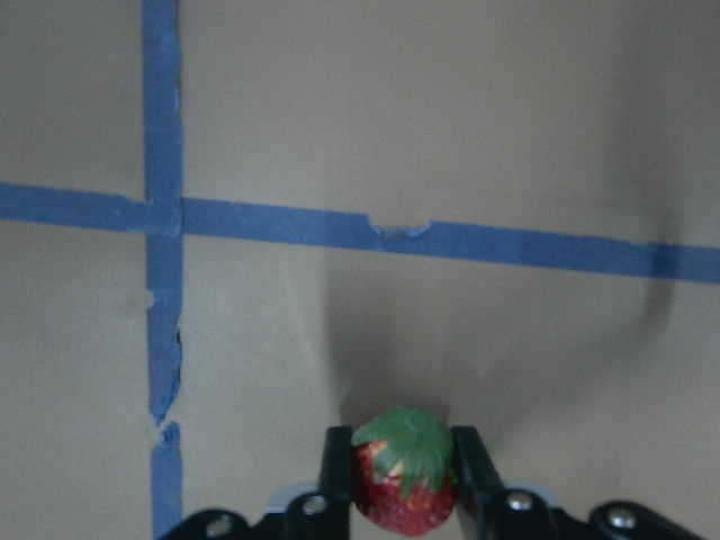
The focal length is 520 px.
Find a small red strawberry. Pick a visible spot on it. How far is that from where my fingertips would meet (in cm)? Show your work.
Where the fingertips would meet: pixel (401, 459), depth ~ 16.0 cm
Small red strawberry: pixel (403, 447), depth ~ 13.5 cm
Forward = object depth - fingertip depth = 13.5 - 16.0 = -2.5 cm
Right of the fingertips ~ -0.1 cm
Down from the fingertips ~ -1.2 cm
Total distance = sqrt(forward**2 + right**2 + down**2) = sqrt((-2.5)**2 + (-0.1)**2 + (-1.2)**2) = 2.8 cm
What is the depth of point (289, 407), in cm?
15.6
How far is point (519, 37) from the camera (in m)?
0.126
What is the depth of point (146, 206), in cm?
13.8
